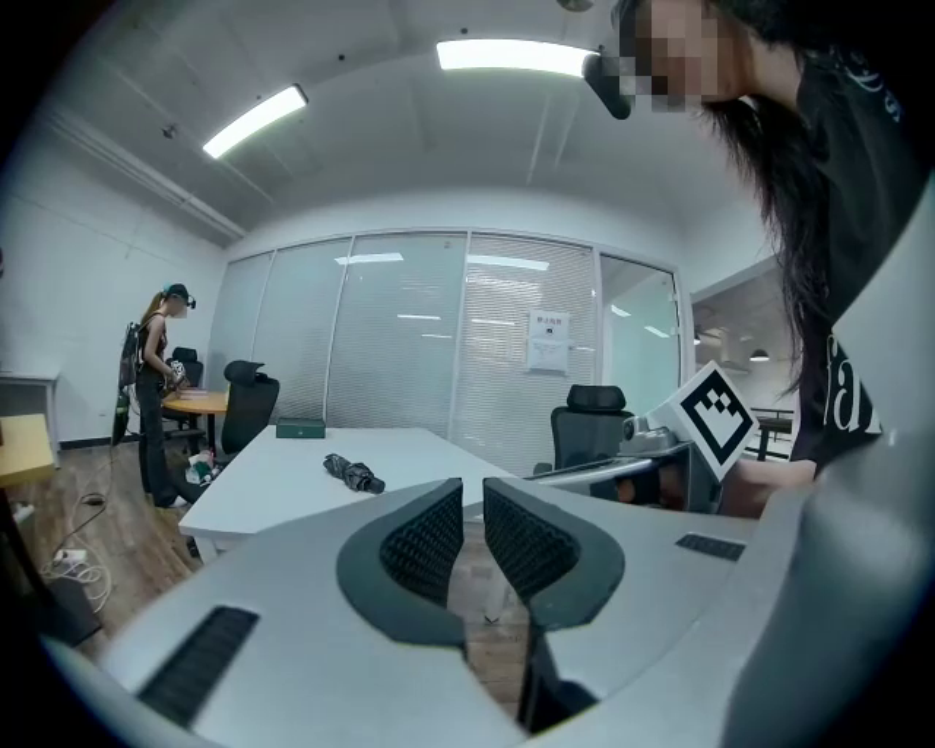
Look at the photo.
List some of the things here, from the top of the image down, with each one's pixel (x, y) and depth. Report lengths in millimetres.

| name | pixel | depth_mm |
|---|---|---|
| white paper sign | [548, 342] | 1581 |
| dark green box | [285, 427] | 847 |
| black office chair | [589, 428] | 1173 |
| black folded umbrella | [358, 476] | 567 |

